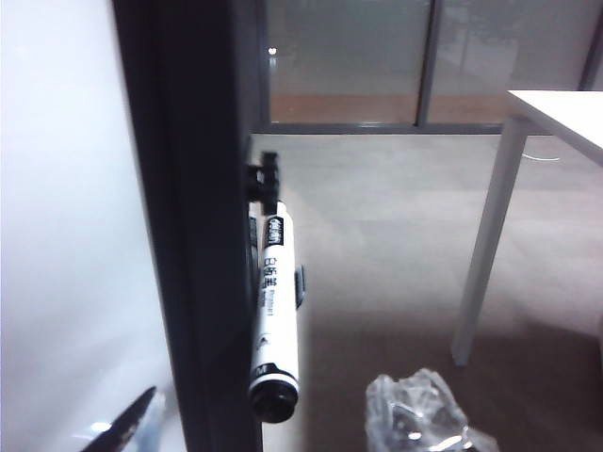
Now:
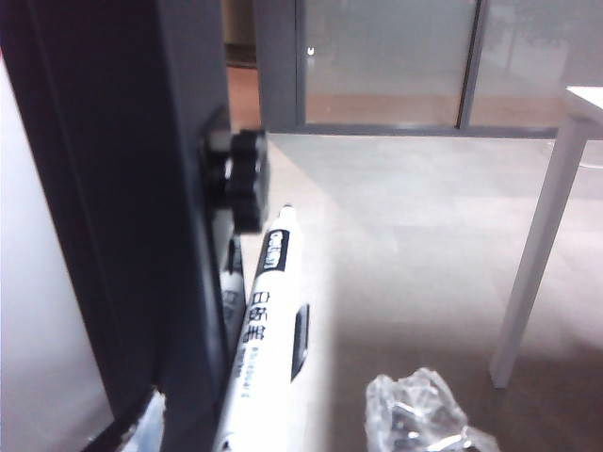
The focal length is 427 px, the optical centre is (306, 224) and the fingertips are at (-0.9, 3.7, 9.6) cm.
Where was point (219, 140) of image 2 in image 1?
[253, 159]
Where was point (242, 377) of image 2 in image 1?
[266, 306]
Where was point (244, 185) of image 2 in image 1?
[271, 187]
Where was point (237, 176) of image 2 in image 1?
[266, 181]
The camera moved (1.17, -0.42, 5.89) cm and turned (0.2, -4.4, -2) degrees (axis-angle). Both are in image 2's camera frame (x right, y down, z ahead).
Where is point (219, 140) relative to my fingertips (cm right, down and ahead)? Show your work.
Same point in image 1: (253, 159)
Lens distortion: small
Without the rotation = (253, 159) rotated by (-0.2, 4.4, 2) degrees = (288, 160)
Parallax in x = 288 - 219 = 69 px
Pixels from centre = 288 - 306 = -18 px
Depth = (focal length * move right - pixels from centre * move ahead) / parallax = (427 * 1.17 - (-18) * 5.89) / 69 = (499.59 - (-106.02)) / 69 = 605.61 / 69 = 8.8 cm
Right of the camera = (x - centre x) * depth / focal length = (219 - 306) * 8.8 / 427 = -1.8 cm
Down from the camera = (y - centre y) * depth / focal length = (140 - 224) * 8.8 / 427 = -1.7 cm
From the fingertips = (right, down, depth) - fingertips = (-1.8, -1.7, 8.8) - (-0.9, 3.7, 9.6) = (-0.9, -5.4, -0.8) cm
Between the fingers? no
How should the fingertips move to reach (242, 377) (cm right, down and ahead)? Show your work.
Same point in image 1: (266, 306)
Lens distortion: small
Without the rotation = (266, 306) rotated by (-0.2, 4.4, 2) degrees = (296, 306)
Parallax in y = 306 - 377 = -71 px
Pixels from centre = 306 - 224 = 82 px
Depth = (focal length * move down - pixels from centre * move ahead) / parallax = (427 * (-0.42) - 82 * 5.89) / (-71) = (-179.34 - 482.98) / (-71) = -662.32 / (-71) = 9.3 cm
Right of the camera = (x - centre x) * depth / focal length = (242 - 306) * 9.3 / 427 = -1.4 cm
Down from the camera = (y - centre y) * depth / focal length = (377 - 224) * 9.3 / 427 = 3.3 cm
From the fingertips = (right, down, depth) - fingertips = (-1.4, 3.3, 9.3) - (-0.9, 3.7, 9.6) = (-0.5, -0.4, -0.3) cm
Between the fingers? yes
